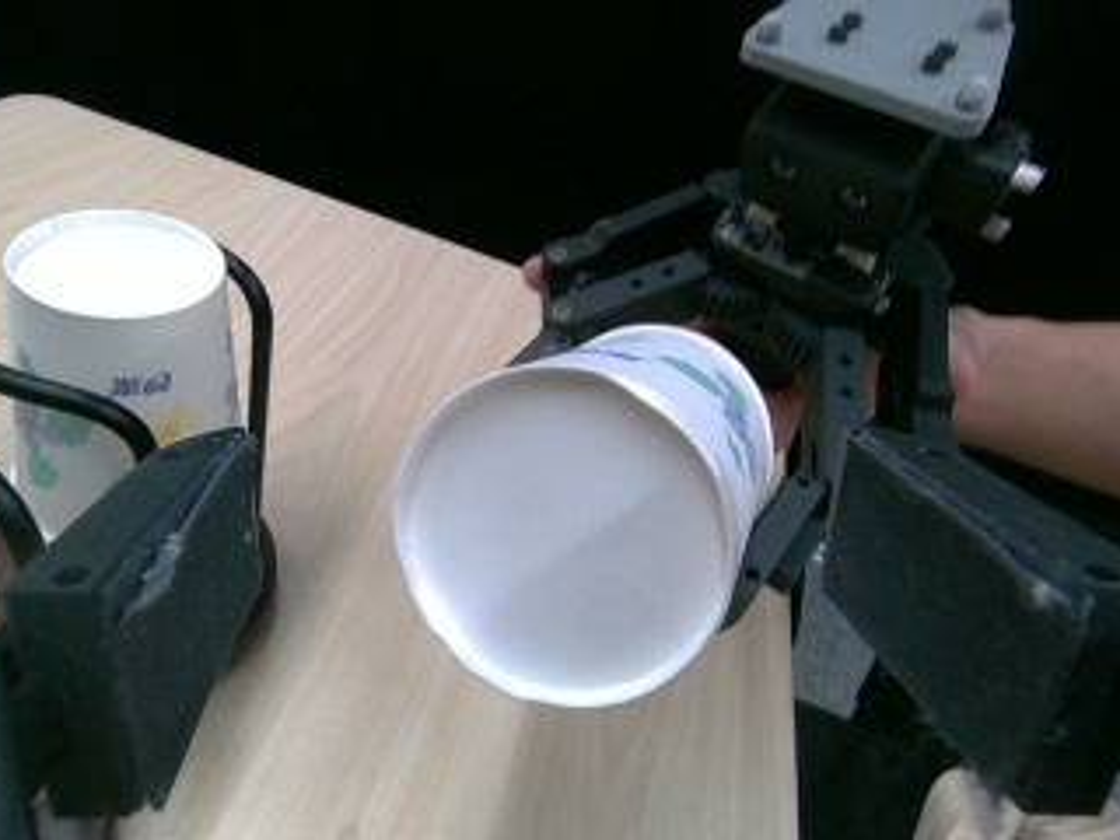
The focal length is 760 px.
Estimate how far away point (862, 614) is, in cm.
9.0
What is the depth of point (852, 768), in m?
0.397
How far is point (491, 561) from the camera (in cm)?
11.7
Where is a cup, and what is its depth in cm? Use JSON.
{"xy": [586, 509], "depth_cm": 11.1}
